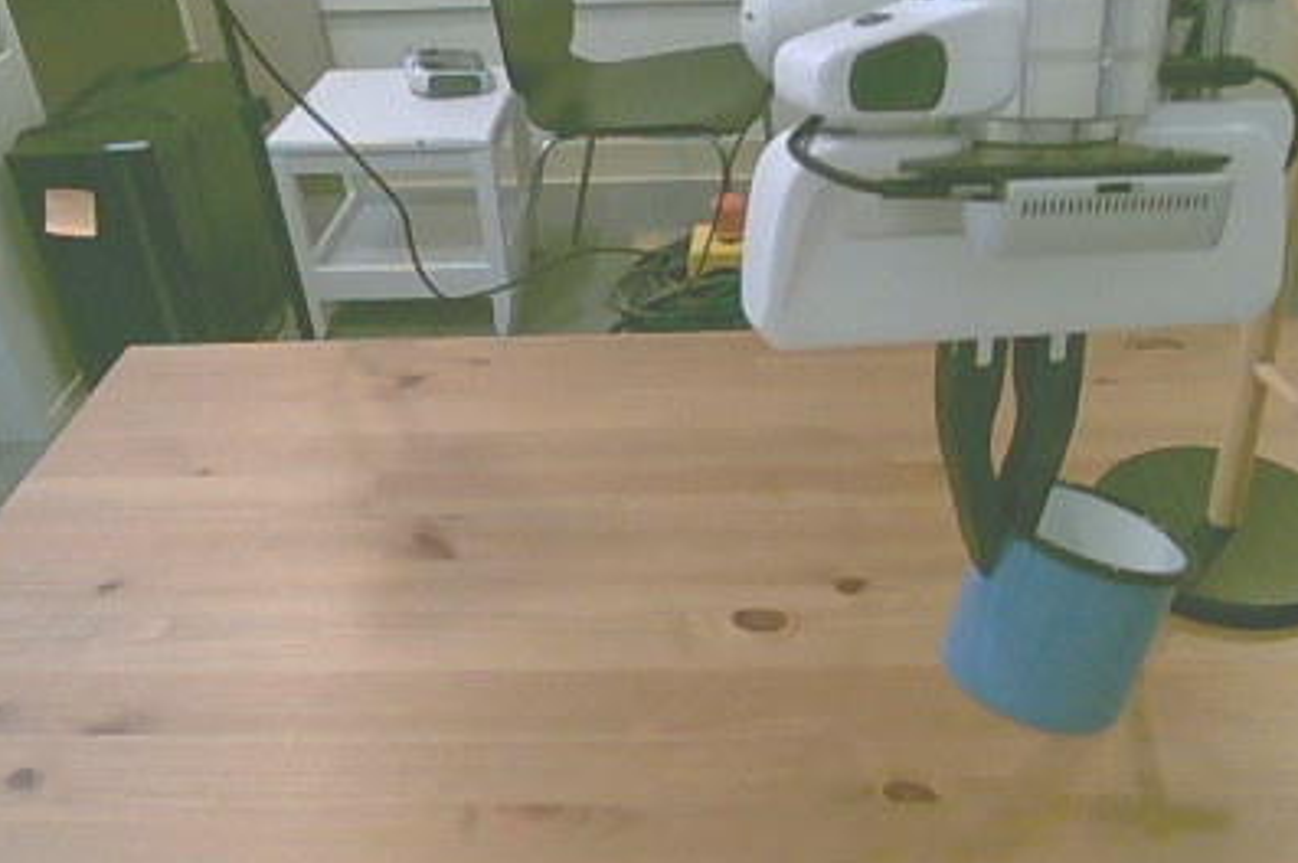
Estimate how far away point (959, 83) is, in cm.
40.4
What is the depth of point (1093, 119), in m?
0.407
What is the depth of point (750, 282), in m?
0.455
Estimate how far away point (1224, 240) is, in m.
0.458
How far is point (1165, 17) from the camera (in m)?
0.412
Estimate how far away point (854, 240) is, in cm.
43.5
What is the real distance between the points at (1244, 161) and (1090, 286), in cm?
6.9
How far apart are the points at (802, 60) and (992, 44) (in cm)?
6.3
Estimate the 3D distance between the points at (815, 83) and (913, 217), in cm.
6.3
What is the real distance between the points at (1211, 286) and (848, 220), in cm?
14.1
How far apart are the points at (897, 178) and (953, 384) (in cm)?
8.8
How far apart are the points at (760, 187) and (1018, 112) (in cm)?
9.2
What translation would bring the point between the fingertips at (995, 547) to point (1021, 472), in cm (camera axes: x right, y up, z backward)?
0.5, 3.1, 2.3
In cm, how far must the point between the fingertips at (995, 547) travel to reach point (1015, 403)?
6.2
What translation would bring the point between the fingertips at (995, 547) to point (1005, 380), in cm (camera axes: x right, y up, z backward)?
-0.5, 6.6, 3.8
